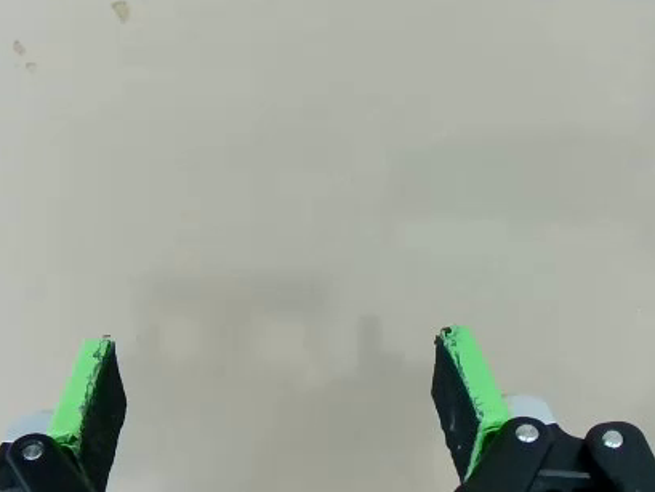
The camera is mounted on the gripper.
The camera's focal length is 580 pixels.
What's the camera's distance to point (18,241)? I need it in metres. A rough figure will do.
0.26
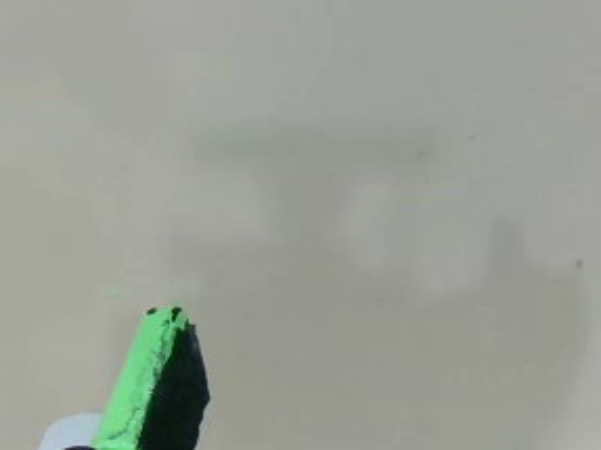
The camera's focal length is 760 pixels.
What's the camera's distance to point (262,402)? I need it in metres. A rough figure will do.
0.25
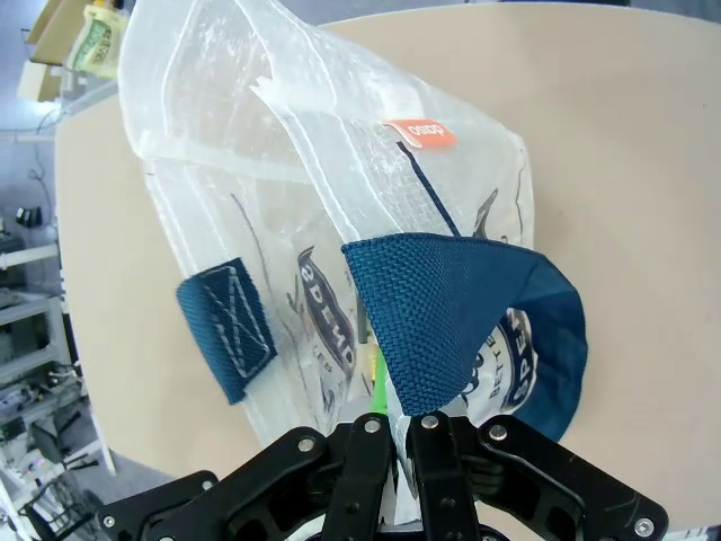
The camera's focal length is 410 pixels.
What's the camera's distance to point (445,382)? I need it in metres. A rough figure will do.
0.11
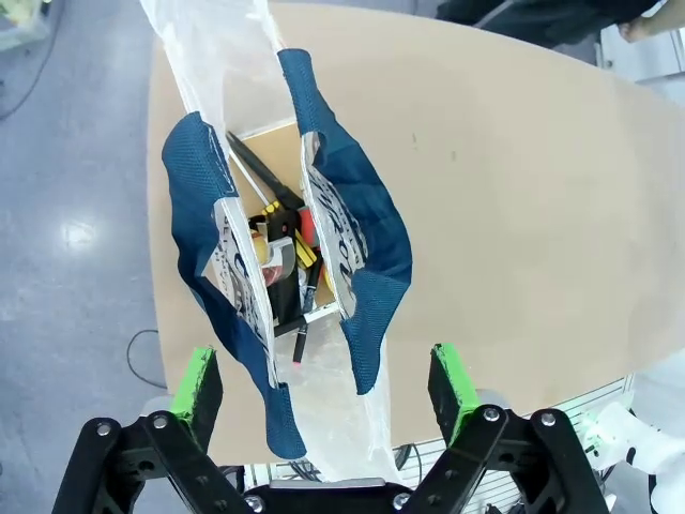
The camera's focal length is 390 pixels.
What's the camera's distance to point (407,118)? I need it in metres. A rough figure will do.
0.45
